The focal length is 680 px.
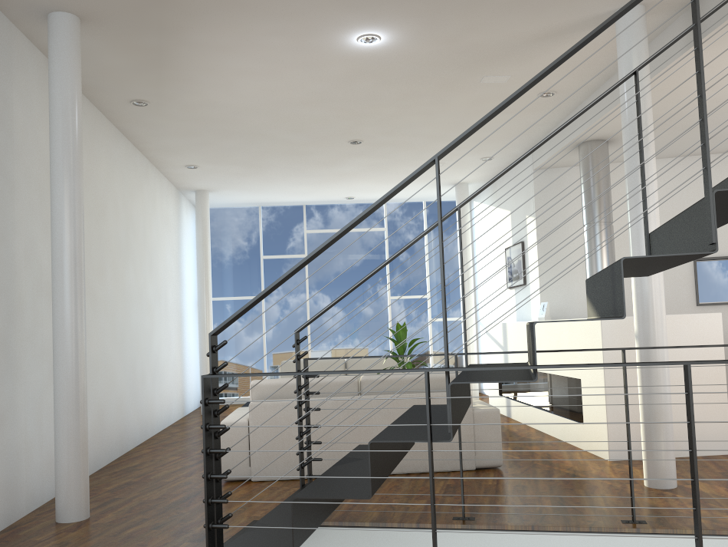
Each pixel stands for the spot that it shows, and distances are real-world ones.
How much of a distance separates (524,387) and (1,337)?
3.97 meters

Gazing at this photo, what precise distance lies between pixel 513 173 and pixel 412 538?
458cm

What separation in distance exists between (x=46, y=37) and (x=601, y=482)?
366cm

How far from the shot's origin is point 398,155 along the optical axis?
20.5 ft

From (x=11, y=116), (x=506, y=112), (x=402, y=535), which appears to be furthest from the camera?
(x=506, y=112)

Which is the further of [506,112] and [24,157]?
[506,112]

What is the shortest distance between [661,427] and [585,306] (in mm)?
2757

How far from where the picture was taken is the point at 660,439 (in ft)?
10.8

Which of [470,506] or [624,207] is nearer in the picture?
[470,506]

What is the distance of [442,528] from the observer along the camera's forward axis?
2842 mm

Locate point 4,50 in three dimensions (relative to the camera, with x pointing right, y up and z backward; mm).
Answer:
(-1719, 1067, -3269)

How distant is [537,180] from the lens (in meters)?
6.13

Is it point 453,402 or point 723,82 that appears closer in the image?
point 453,402

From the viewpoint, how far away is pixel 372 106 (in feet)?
15.9

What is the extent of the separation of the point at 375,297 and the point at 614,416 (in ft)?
15.3

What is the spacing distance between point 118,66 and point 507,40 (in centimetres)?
223

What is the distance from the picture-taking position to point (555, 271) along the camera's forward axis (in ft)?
19.8

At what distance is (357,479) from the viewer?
7.36ft

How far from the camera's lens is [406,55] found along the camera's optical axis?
3982mm

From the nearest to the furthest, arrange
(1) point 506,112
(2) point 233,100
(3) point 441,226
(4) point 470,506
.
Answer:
(3) point 441,226 < (4) point 470,506 < (2) point 233,100 < (1) point 506,112

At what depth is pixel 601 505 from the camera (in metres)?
3.03

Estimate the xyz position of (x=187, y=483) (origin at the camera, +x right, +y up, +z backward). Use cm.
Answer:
(-100, -119, -381)

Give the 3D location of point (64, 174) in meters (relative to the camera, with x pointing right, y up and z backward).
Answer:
(-1.41, 0.47, -3.21)
